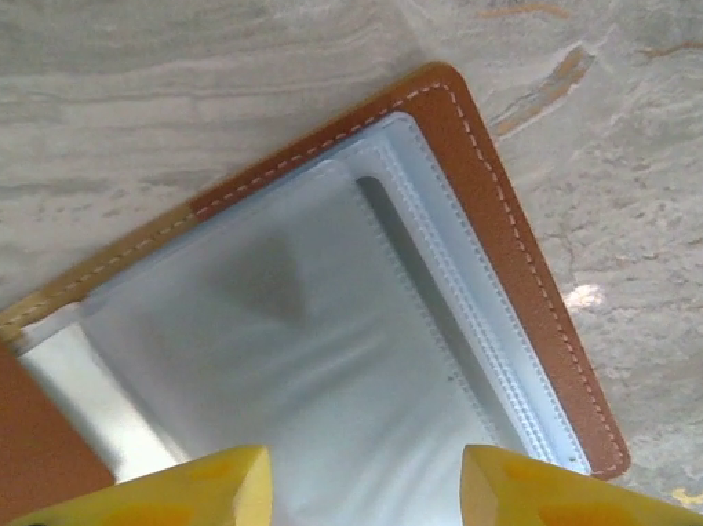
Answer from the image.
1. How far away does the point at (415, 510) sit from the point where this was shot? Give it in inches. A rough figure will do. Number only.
5
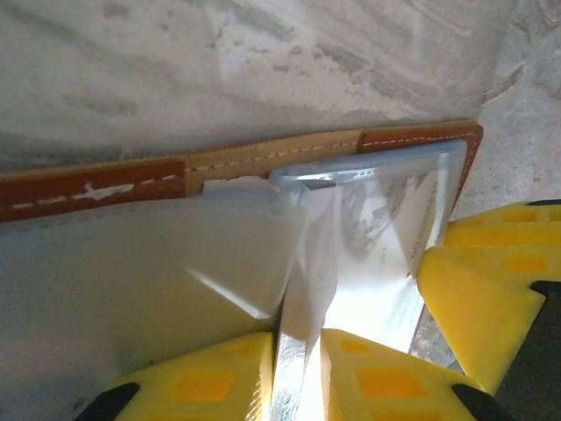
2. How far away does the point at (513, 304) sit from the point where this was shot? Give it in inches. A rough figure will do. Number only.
3
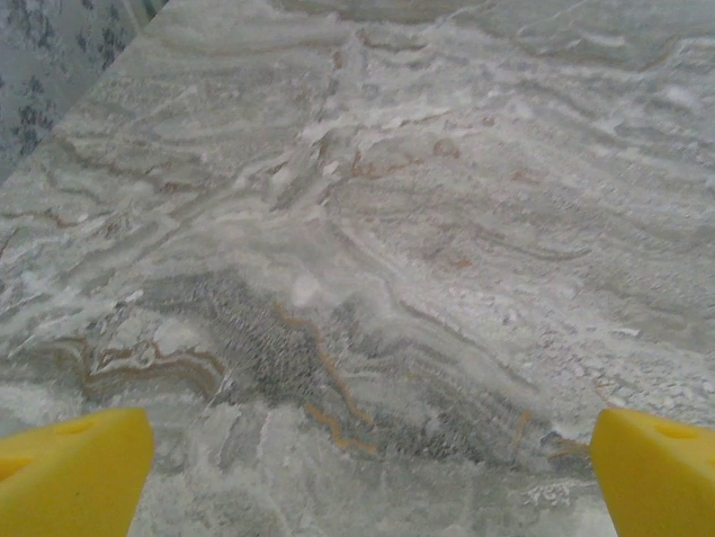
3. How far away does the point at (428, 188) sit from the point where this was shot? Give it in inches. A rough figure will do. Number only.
8
